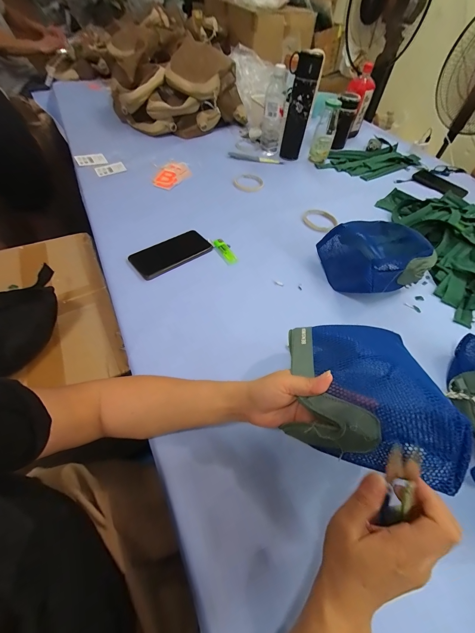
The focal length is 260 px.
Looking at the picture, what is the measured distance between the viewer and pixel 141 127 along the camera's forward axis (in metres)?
0.930

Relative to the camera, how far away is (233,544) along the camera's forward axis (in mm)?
291

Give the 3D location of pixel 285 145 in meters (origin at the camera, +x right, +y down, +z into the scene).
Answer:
(0.162, -0.578, 0.887)

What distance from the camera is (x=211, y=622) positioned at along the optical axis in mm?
260

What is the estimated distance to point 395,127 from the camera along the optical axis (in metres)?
1.716

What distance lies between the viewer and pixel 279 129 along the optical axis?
2.814 feet

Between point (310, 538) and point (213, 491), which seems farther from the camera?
point (213, 491)

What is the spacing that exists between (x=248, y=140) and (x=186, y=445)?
1.010 m

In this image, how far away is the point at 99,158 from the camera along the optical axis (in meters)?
0.790

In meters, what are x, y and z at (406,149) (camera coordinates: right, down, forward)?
(0.655, -0.646, 1.018)

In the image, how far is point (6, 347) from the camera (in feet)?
1.296

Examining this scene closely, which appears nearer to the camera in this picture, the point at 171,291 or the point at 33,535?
the point at 33,535

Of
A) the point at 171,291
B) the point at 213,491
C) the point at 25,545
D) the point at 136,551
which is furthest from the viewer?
the point at 171,291

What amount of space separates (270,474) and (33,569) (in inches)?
9.08

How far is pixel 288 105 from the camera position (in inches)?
31.70

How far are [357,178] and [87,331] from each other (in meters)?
0.895

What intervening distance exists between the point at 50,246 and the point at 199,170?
0.462 metres

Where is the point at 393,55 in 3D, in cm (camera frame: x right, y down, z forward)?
(67.0, -112.3, 113.2)

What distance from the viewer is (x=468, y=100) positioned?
1038 mm

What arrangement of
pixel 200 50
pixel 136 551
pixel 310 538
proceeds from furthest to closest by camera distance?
pixel 200 50 → pixel 136 551 → pixel 310 538

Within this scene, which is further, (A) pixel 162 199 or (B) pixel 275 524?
(A) pixel 162 199

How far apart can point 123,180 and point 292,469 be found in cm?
82.8

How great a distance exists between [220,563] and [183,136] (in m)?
1.153
